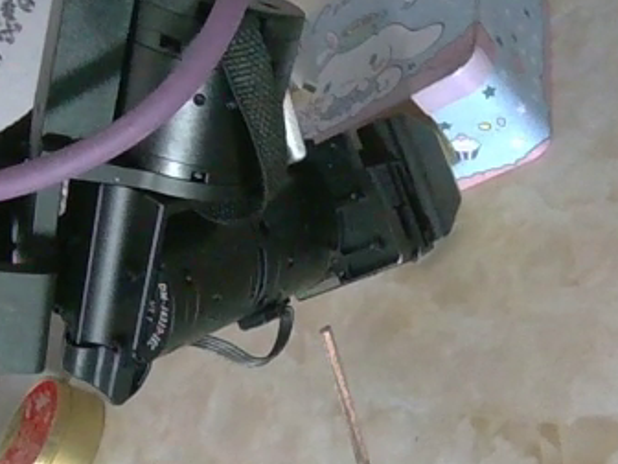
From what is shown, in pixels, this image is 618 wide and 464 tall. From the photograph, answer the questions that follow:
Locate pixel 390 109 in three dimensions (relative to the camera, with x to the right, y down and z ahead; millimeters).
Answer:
(40, -59, 355)

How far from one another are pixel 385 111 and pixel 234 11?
0.594 ft

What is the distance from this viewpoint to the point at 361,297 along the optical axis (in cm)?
42.3

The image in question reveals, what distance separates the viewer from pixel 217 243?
25.2 centimetres

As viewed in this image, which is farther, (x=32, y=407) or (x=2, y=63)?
(x=2, y=63)

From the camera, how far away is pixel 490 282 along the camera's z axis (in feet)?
1.160

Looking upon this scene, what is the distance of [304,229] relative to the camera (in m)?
0.294

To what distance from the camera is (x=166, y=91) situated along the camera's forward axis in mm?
182

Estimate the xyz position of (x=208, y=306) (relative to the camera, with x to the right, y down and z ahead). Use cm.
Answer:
(-3.3, 2.6, 24.9)

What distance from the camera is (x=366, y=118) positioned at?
37.0 cm

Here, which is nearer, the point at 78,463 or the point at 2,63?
the point at 78,463

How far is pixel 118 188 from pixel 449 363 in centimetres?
19.4

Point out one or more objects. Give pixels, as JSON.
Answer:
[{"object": "key", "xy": [357, 428]}]

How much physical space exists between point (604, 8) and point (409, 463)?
0.265 metres

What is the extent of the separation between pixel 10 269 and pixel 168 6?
8.4cm

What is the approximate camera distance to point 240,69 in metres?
0.217

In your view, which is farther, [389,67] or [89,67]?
[389,67]

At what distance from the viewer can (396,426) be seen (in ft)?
1.152
